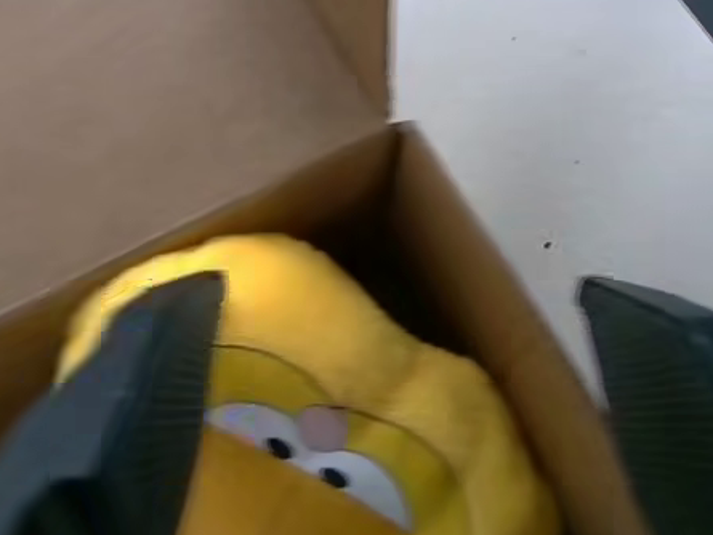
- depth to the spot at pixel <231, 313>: 4.4 inches
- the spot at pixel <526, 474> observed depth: 4.6 inches
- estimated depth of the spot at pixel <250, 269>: 4.5 inches
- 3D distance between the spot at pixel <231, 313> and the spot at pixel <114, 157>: 1.6 inches
